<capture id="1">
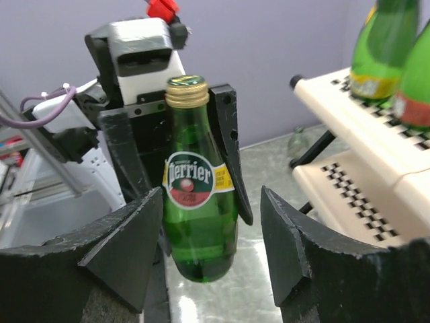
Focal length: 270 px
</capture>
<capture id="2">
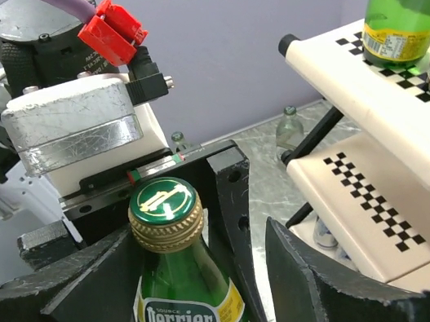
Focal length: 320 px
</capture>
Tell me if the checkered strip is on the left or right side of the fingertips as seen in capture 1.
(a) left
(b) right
(b)
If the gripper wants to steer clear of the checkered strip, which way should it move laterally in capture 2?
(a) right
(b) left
(b)
